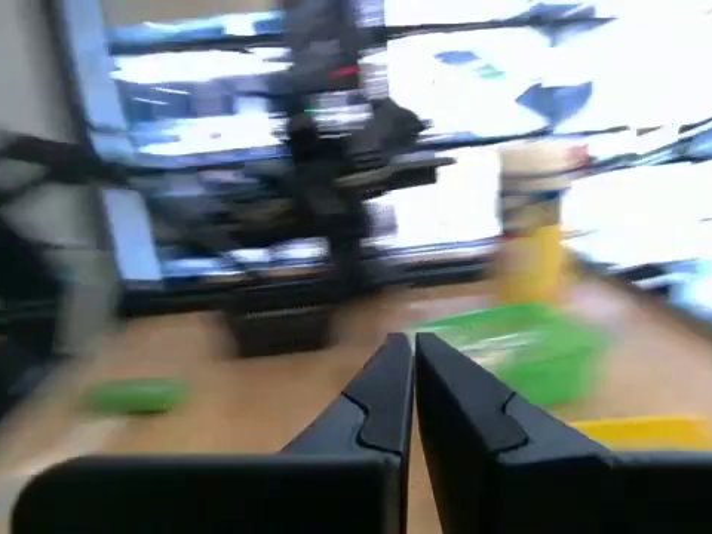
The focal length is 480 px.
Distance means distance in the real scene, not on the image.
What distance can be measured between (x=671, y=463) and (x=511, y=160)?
21.58 inches

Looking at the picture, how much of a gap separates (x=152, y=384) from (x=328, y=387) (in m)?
0.172

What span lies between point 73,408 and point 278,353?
0.697ft

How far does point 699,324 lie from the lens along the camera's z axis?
0.527 m

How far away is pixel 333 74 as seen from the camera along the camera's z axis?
1222mm

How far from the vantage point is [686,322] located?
1.762 feet

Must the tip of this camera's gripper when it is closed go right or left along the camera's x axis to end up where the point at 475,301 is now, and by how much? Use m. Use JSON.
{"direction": "right", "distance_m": 0.154}

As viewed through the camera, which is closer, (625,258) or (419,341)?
(419,341)

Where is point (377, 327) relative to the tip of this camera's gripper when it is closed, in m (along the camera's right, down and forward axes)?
(0.014, 0.059, 0.511)

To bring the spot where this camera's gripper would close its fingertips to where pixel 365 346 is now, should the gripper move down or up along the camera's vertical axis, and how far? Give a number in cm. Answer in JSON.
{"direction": "down", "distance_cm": 7.5}

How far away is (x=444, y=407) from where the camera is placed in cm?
7.7

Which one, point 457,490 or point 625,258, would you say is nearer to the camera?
point 457,490

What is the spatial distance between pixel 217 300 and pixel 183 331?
0.271 ft

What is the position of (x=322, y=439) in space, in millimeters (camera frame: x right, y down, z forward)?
(-4, 22, 60)

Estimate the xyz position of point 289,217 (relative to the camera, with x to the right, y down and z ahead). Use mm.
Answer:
(-75, -57, 553)

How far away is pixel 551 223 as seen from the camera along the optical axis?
54.1 cm

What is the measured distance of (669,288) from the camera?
613 millimetres

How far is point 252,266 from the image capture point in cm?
73.2

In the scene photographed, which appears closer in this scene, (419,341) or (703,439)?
(419,341)

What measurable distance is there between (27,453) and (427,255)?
0.594 m

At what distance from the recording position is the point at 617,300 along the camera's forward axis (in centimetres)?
62.1

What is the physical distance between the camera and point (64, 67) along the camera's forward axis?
62.4 centimetres

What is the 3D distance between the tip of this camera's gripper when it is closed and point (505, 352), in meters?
0.301

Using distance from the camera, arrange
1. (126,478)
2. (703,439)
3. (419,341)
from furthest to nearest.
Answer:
(703,439), (419,341), (126,478)

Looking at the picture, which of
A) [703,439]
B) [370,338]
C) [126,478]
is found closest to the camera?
[126,478]

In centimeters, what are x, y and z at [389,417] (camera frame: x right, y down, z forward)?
(0.5, 2.1, 6.6)

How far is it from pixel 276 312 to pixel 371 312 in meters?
0.131
